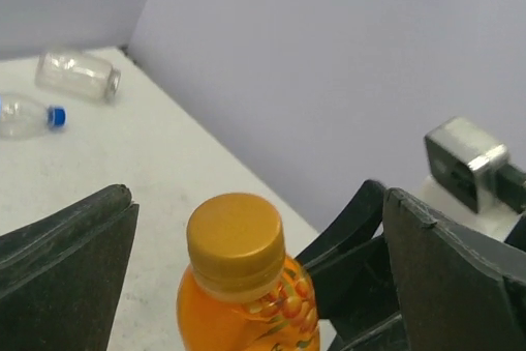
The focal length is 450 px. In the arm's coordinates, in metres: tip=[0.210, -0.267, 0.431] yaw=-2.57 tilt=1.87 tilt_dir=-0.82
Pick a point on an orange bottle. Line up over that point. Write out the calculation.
Orange bottle: pixel (245, 298)
Where the gripper would land: (209, 262)
Error right in the image ≈ 0.022 m
Error up in the image ≈ 0.003 m
Image right, in the arm's axes = (cos(yaw), sin(yaw)) = (cos(-2.57), sin(-2.57)) = (-0.841, -0.541)
Image up, in the arm's axes = (-sin(yaw), cos(yaw)) = (0.541, -0.841)
Move = error right × image right + error up × image up = 0.022 × (-0.841, -0.541) + 0.003 × (0.541, -0.841) = (-0.017, -0.014) m
New position = tip + move = (0.210, -0.267) + (-0.017, -0.014) = (0.193, -0.281) m
Length of the move = √((-0.017)² + (-0.014)²) = 0.022 m
Lined up to begin with (within 0.02 m)? 0.022 ≥ 0.02, so no
